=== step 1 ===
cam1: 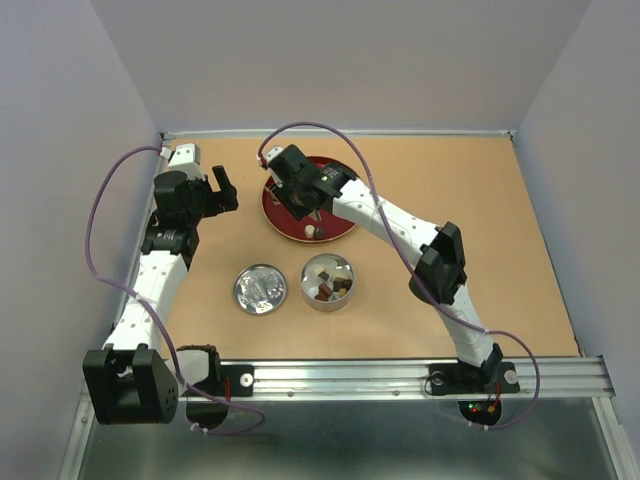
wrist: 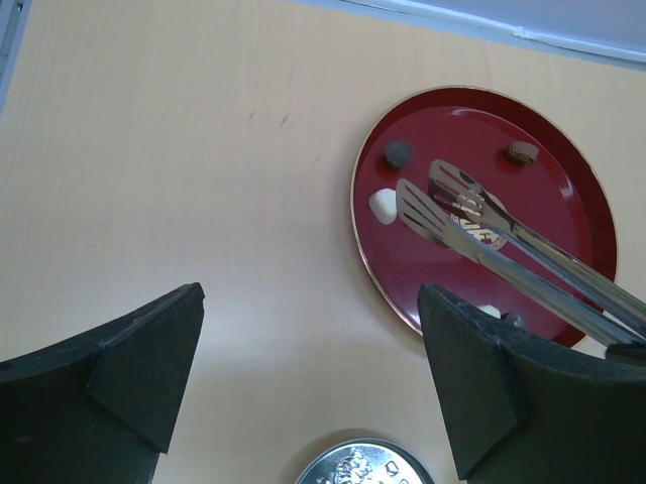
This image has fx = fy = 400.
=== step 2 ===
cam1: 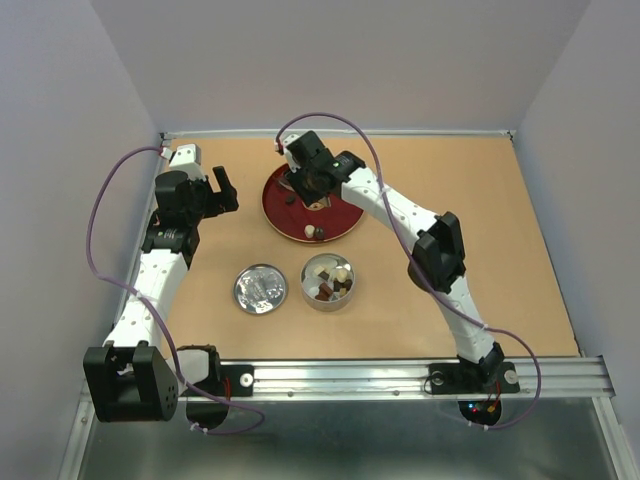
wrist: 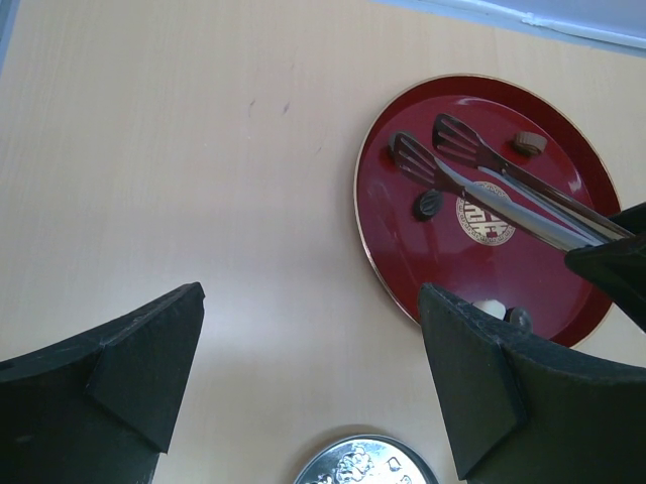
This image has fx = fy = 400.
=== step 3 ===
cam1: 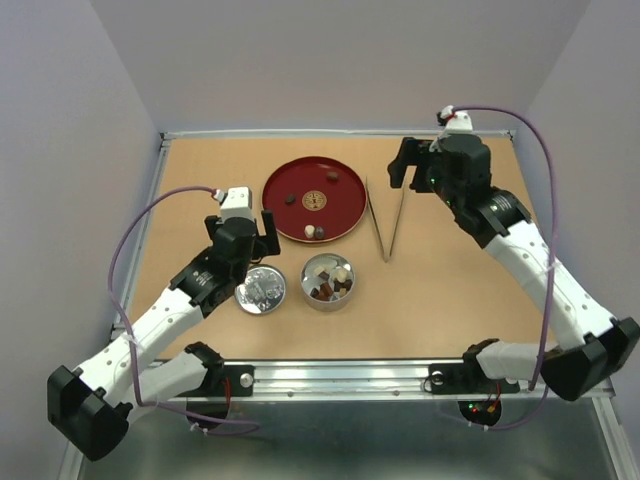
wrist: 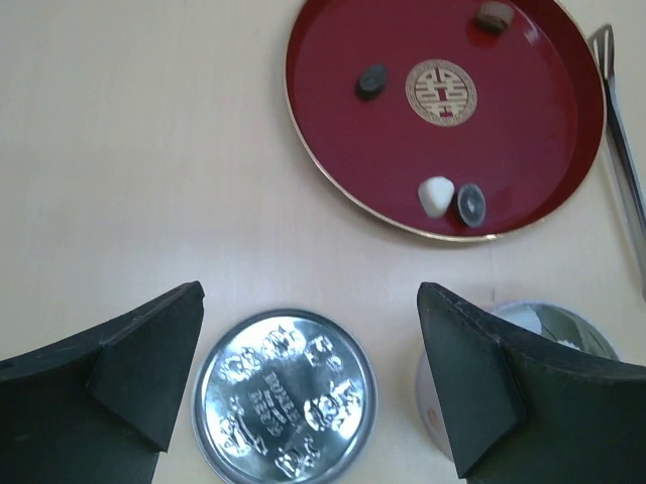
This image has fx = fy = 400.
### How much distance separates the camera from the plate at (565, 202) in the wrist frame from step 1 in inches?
Estimated at 17.8 inches.

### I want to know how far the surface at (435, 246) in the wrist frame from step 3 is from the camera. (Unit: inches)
The camera is 13.5 inches from the surface at (435, 246) in the wrist frame from step 3.

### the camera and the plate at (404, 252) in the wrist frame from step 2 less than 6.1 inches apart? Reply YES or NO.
NO

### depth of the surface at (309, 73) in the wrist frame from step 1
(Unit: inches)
That's 16.7 inches.

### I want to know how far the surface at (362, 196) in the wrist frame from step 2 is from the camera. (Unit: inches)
Depth: 15.0 inches.

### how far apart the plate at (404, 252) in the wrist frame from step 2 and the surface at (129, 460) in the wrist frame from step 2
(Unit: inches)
Close to 12.2 inches.

